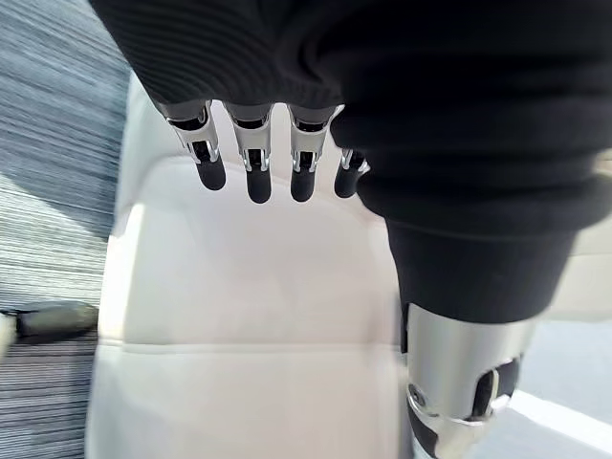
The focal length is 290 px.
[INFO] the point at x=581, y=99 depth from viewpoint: 0.040m
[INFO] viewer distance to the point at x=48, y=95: 0.490m
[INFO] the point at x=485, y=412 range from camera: 0.065m
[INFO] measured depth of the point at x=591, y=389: 0.456m
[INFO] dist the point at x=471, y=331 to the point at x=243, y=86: 0.074m
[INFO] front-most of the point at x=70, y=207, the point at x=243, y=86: The point at x=243, y=86
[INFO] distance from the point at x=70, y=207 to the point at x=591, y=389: 0.907m
